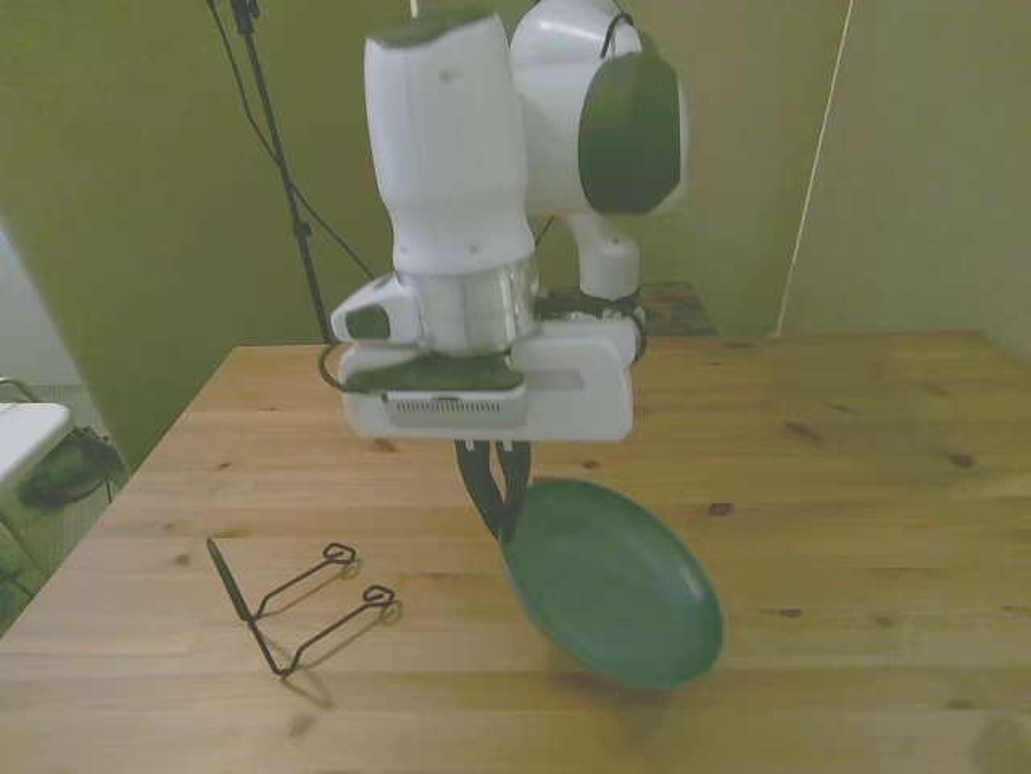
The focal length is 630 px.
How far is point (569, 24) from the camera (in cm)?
53.1
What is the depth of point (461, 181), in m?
0.321
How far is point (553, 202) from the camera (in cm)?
40.7
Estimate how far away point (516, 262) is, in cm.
35.3
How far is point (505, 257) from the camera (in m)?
0.356
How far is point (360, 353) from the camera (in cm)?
40.0
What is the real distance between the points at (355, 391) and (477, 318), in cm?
11.8
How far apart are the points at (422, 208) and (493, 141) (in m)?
0.050
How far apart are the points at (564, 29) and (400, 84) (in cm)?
29.4
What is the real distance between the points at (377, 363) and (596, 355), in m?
0.145
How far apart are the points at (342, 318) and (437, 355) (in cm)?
6.2
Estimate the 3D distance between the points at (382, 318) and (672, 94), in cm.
21.3
